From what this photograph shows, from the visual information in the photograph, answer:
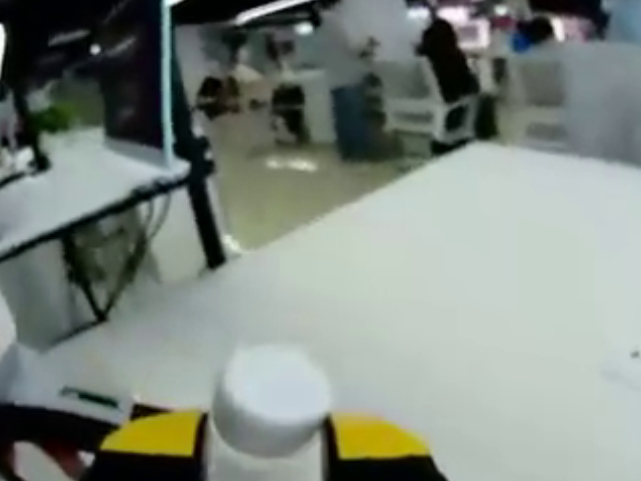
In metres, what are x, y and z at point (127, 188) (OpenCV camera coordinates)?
(-0.210, -0.057, 0.433)

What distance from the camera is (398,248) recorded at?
1.770 ft

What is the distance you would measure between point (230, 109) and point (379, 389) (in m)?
4.729

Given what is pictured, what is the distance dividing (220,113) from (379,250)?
4.595m

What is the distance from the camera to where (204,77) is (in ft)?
15.796

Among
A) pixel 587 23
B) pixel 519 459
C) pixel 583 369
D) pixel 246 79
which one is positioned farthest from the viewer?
pixel 246 79

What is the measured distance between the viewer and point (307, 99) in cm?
415.5

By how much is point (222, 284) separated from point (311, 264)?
112mm

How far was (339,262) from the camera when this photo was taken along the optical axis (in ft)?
1.725

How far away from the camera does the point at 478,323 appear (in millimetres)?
382

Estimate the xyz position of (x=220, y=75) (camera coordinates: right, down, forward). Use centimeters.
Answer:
(-117.2, -201.4, 481.8)

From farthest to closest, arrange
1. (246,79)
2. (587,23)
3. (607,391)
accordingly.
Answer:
(246,79) → (587,23) → (607,391)

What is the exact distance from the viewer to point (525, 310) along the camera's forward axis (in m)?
0.385

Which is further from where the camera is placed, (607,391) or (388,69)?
(388,69)

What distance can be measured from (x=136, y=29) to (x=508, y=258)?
54.8cm

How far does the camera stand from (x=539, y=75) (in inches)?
79.30

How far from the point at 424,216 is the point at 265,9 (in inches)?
205.46

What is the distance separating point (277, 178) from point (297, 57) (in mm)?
1943

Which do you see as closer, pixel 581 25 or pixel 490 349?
pixel 490 349

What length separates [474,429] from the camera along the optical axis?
0.273 meters

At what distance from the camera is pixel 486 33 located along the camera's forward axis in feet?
9.208

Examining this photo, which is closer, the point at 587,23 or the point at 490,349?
the point at 490,349

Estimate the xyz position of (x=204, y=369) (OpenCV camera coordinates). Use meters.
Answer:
(-0.104, 0.120, 0.370)
